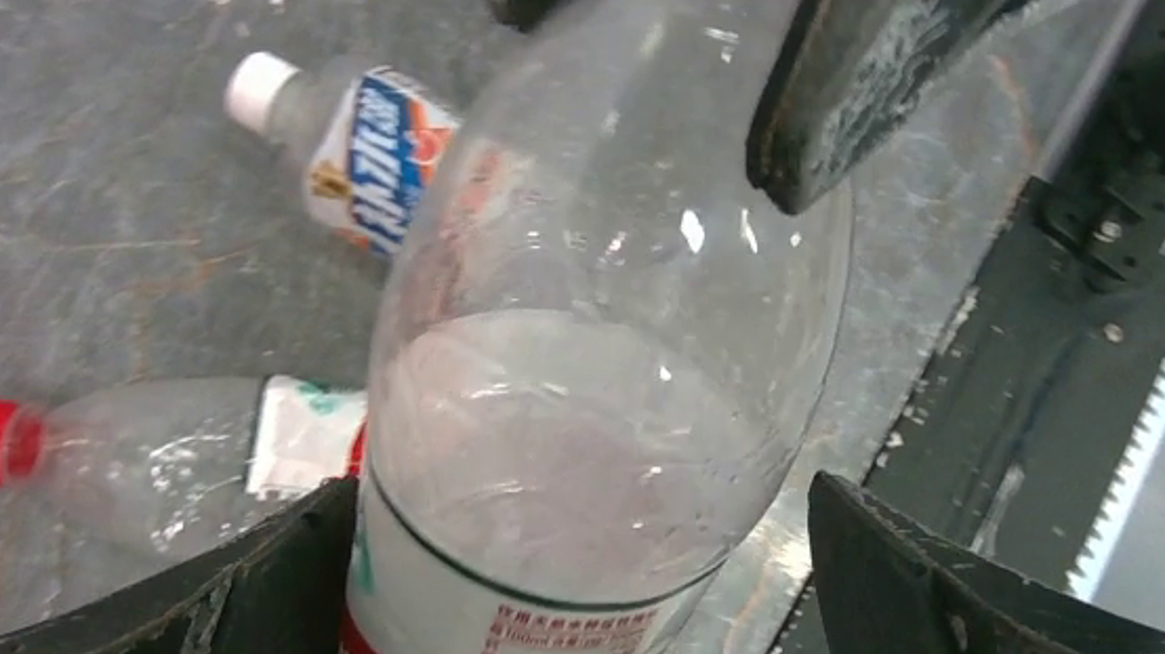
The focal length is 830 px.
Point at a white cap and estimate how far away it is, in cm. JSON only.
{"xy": [261, 74], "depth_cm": 32.0}
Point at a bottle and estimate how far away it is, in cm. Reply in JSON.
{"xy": [169, 465], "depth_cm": 28.8}
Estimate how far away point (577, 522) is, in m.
0.102
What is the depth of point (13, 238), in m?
0.335
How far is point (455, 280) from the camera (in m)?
0.091
